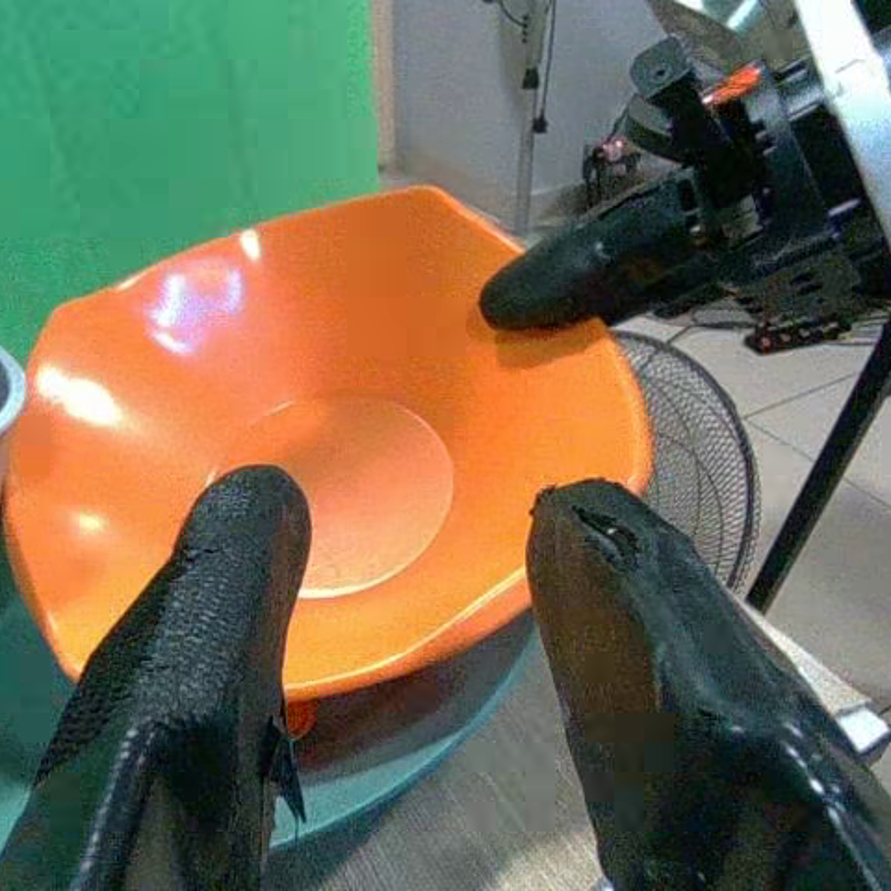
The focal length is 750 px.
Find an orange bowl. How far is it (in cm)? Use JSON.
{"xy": [320, 344], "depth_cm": 31.3}
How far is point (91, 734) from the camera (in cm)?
5.9
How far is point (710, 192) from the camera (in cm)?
19.8
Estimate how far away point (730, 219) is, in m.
0.20
